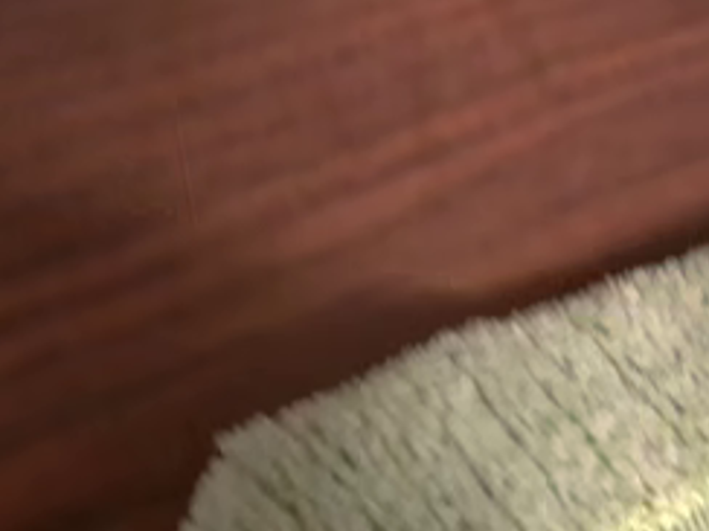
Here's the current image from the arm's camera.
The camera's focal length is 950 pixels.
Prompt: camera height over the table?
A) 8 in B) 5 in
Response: B

